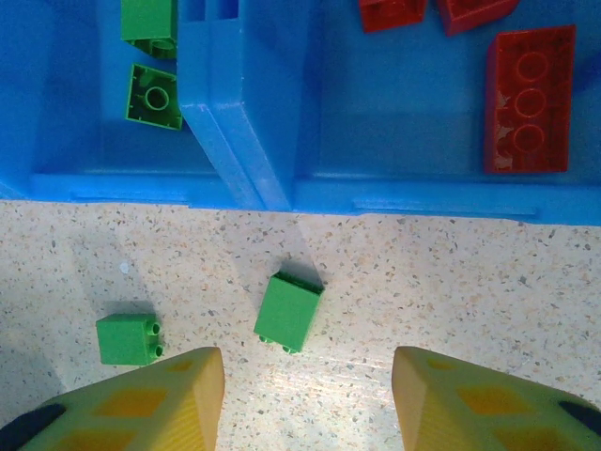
Prompt: From the camera's own point of view, is the green brick at pixel [153, 105] toward its left or right?
Response: Left.

Prompt: If a scanner read this picture from top to bottom, which of the green lego at pixel [128, 337] or the green brick at pixel [153, 105] would get scanned first?
Response: The green brick.

Prompt: If pixel rows were numbered from the bottom of the photo upward, which of the green lego at pixel [128, 337] or the green brick at pixel [153, 105] would sit on a higher-numbered row?
Response: The green brick.

Prompt: Suppose two copies of the green brick at pixel [153, 105] slid sideways at the same speed in opposite directions. Which way, right or left, is the one that exits the photo last going?
Response: Right.

